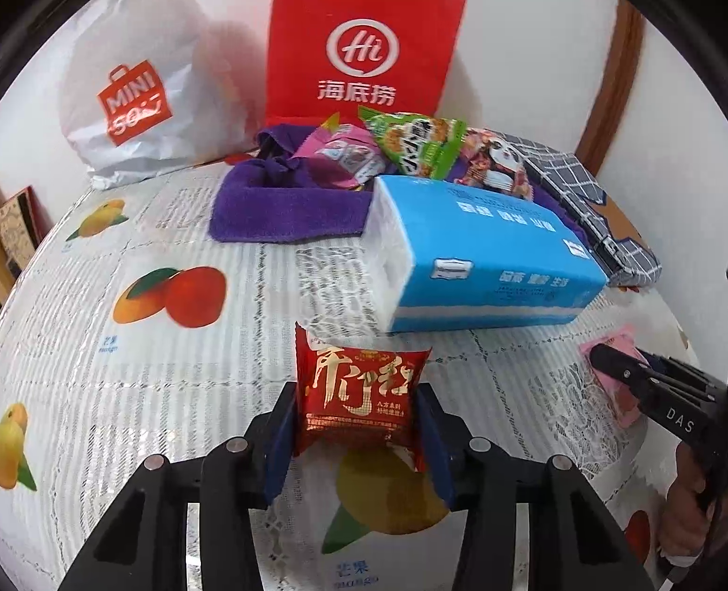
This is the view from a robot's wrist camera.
Question: Judging from the image, how far is pixel (319, 139) from pixel (291, 277)? (in centimeters) A rough figure will do. Answer in a sentence.
Answer: The segment joining pixel (319, 139) and pixel (291, 277) has a length of 12 cm.

Question: Not the pixel distance, the real one: how far is pixel (324, 477) from pixel (156, 265)? (in centimeters) A rough figure will do. Answer in a sentence.
Answer: The vector from pixel (324, 477) to pixel (156, 265) has a length of 18 cm.

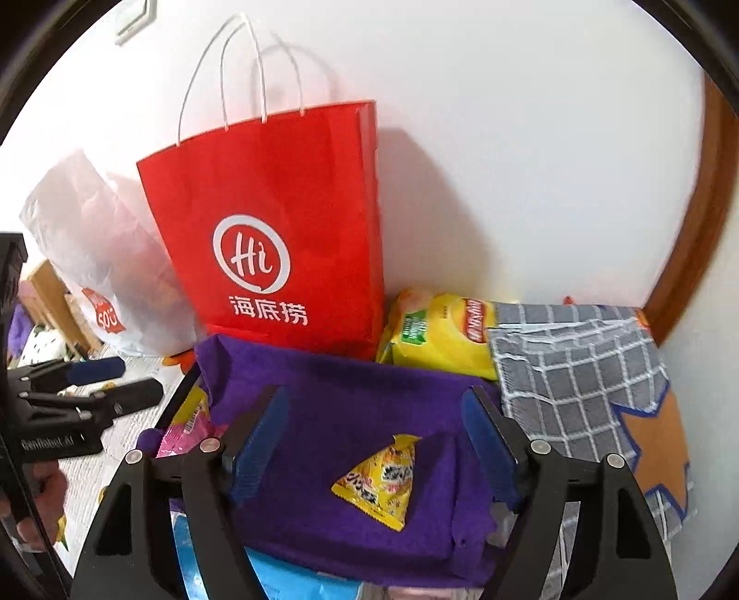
Question: Judging from the image, how far is pixel (397, 299) from pixel (271, 276)? (in centimeters) A rough figure will do. Answer in a sentence.
Answer: The segment joining pixel (397, 299) and pixel (271, 276) has a length of 16 cm.

Question: Not the pixel distance, the real one: how far is pixel (481, 432) from pixel (405, 504)? (in centimeters) A rough figure will do. Answer in a sentence.
Answer: The vector from pixel (481, 432) to pixel (405, 504) has a length of 16 cm.

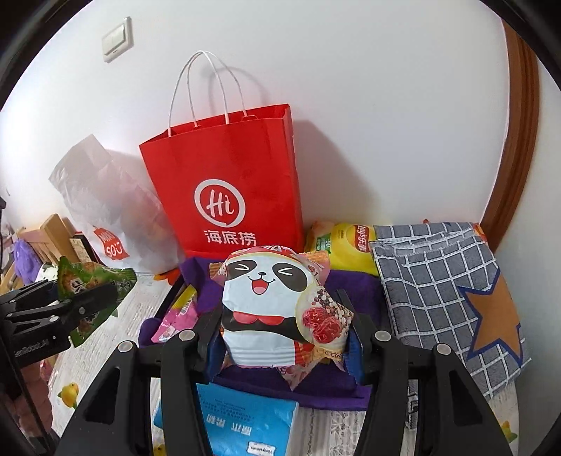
Question: Judging from the image, how far is pixel (374, 294) from pixel (354, 118)? (in centimeters) A rough figure will do. Answer in a sentence.
Answer: The segment joining pixel (374, 294) and pixel (354, 118) has a length of 28 cm.

Question: Not the pixel distance, the real one: how far is pixel (359, 372) from pixel (124, 109)? (in centimeters) A rough figure will do. Answer in a sentence.
Answer: The vector from pixel (359, 372) to pixel (124, 109) has a length of 53 cm.

